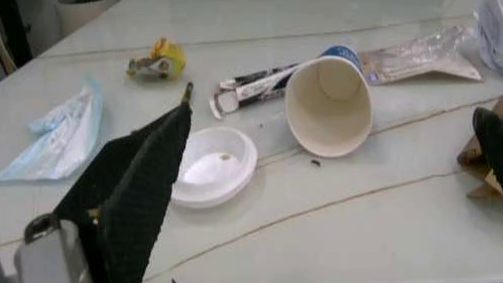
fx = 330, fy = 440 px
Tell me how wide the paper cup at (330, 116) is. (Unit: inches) Approximately 3.5 in.
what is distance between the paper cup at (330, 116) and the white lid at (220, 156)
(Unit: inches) Approximately 4.8 in.
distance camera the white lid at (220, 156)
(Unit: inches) Approximately 13.7 in.
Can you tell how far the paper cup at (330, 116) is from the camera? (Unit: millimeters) Approximately 355 mm.
